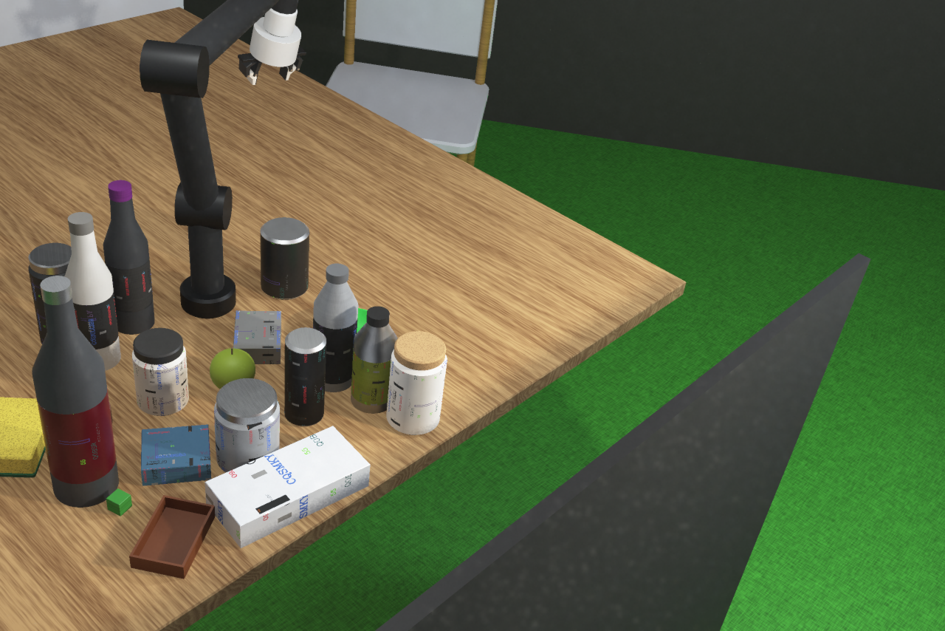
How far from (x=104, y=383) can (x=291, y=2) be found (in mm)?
846

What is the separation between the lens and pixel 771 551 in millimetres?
2273

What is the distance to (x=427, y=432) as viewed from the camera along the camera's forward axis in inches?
55.45

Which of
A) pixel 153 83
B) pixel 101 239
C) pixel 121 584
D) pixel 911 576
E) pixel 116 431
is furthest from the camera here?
pixel 911 576

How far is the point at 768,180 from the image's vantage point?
3.692 meters

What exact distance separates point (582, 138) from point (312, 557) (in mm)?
2151

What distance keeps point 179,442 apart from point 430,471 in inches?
43.13

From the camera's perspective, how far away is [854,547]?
7.578ft

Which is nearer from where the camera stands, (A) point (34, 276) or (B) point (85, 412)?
(B) point (85, 412)

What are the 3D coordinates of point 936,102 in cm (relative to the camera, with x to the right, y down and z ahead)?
(160.5, -73.7, 359.6)

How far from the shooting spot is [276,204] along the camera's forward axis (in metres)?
1.845

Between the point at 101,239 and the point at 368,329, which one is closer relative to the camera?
the point at 368,329

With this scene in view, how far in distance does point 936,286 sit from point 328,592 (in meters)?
2.194

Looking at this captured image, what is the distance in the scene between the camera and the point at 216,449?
1.306 m

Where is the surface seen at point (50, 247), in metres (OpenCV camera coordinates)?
(-0.572, -0.092, 1.410)

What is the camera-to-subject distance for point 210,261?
4.985 feet

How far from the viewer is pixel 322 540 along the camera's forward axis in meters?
2.158
